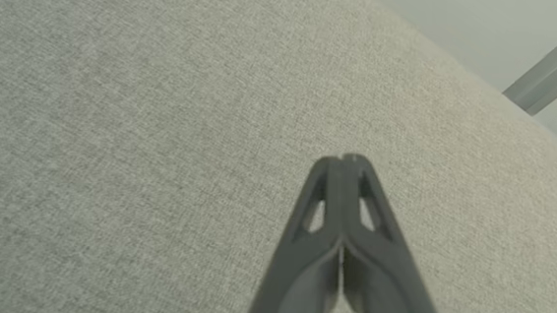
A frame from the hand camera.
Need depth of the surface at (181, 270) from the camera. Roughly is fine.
180 mm.
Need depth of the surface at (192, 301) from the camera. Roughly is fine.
176 mm.
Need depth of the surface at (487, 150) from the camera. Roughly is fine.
335 mm.
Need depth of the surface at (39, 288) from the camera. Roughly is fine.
158 mm.
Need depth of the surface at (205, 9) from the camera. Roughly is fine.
274 mm.
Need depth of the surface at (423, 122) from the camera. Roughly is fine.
314 mm.
